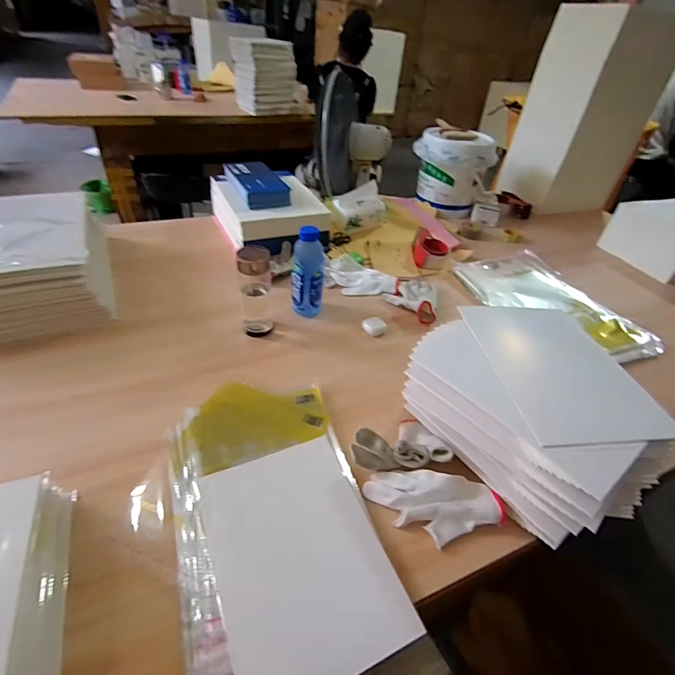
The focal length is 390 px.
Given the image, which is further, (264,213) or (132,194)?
(132,194)

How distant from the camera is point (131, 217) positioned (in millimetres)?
2257

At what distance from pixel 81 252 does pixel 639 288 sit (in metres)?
1.44

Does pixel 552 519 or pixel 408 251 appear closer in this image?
pixel 552 519

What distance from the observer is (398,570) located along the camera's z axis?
20.03 inches

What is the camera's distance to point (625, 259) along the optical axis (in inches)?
49.79

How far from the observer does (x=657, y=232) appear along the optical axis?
3.945 ft

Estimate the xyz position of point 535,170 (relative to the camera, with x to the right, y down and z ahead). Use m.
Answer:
(0.751, -0.633, 1.466)

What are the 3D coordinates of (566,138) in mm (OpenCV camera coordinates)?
(783, -680, 1323)

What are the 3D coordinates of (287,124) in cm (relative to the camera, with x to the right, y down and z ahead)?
(-28.9, -123.9, 224.6)

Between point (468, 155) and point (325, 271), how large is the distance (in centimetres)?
63.6

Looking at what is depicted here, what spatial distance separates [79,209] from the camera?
3.031ft

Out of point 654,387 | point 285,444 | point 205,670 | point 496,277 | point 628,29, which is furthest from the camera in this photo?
point 628,29

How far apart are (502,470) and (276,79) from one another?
8.122 feet

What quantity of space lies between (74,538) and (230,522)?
0.19 m

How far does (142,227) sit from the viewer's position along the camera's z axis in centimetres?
113.5

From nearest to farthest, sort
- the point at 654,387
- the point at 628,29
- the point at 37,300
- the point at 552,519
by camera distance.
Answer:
the point at 552,519 → the point at 37,300 → the point at 654,387 → the point at 628,29

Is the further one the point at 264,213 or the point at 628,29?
the point at 628,29

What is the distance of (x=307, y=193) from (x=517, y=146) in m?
0.94

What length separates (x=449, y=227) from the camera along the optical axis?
131.0 centimetres

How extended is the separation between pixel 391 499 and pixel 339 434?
16.5 centimetres

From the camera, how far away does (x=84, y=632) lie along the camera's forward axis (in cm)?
42.2

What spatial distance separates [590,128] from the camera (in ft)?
4.74
